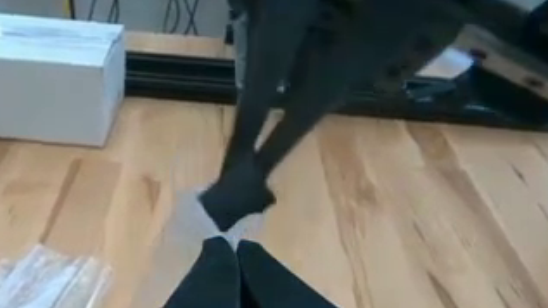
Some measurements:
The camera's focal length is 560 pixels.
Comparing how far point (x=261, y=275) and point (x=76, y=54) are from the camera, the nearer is point (x=261, y=275).
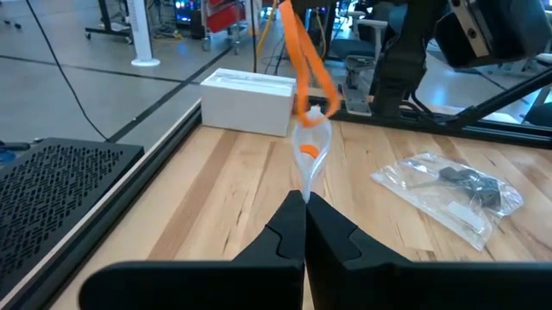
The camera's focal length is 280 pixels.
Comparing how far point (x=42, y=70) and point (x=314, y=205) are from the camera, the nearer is point (x=314, y=205).
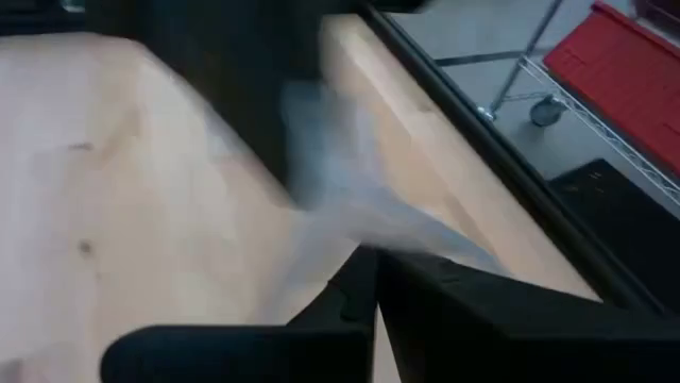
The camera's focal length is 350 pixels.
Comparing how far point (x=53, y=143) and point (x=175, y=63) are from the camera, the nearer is point (x=175, y=63).
